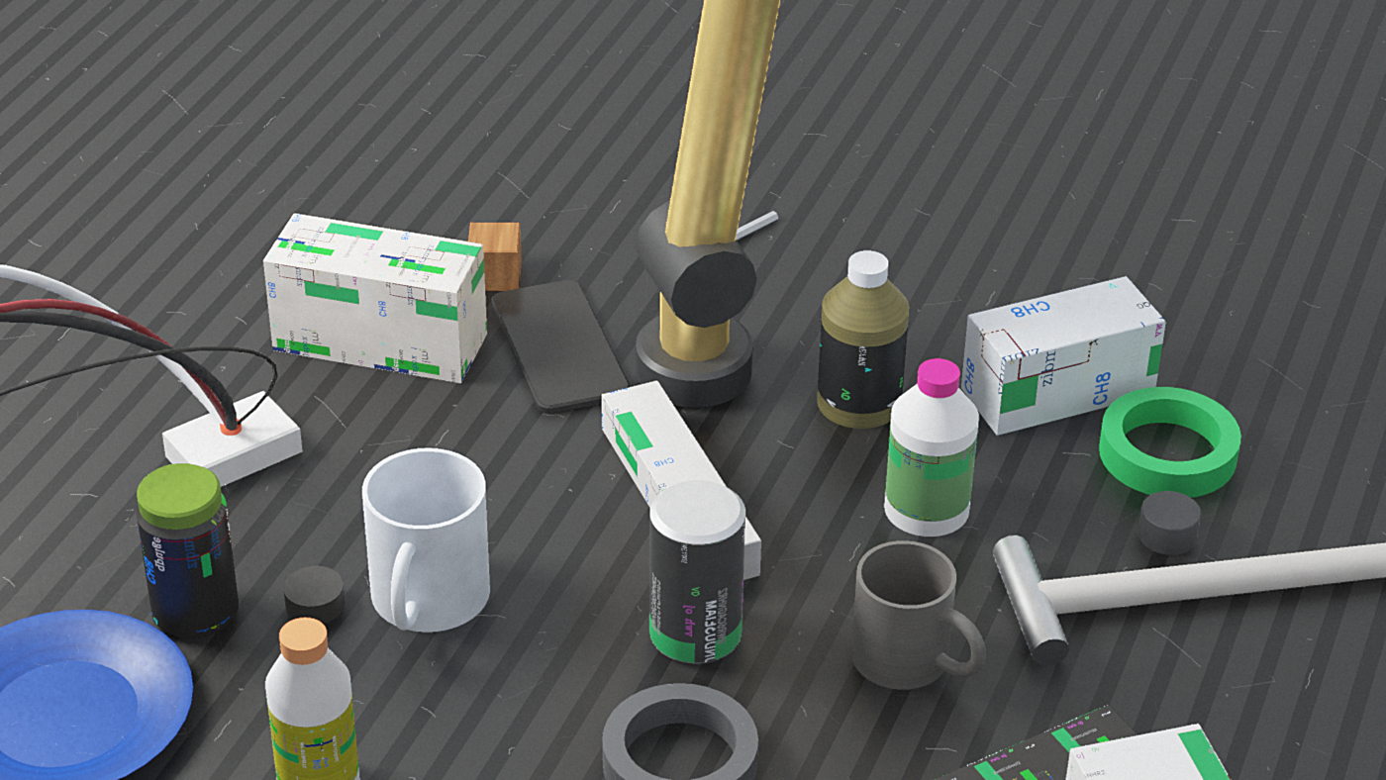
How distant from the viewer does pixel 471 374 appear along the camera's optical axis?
2.17m

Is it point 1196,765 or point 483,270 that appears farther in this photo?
point 483,270

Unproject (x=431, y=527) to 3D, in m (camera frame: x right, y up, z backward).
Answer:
(-0.182, -0.095, -1.882)

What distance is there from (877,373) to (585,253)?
1.085ft

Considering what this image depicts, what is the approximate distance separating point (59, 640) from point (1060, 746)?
0.70 m

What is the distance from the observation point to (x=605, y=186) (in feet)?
7.82

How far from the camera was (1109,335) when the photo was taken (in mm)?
2103

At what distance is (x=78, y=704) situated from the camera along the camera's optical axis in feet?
6.16

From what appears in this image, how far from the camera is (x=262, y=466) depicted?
6.813 feet

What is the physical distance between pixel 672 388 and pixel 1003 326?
263mm

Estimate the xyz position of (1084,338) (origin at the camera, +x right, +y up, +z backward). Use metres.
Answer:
(0.304, 0.040, -2.099)

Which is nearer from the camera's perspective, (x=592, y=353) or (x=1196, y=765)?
(x=1196, y=765)

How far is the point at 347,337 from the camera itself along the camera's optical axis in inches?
85.20

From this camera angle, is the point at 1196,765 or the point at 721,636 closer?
the point at 1196,765

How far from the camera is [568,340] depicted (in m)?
2.20

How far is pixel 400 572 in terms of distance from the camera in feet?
6.14

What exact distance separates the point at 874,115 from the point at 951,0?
0.22m
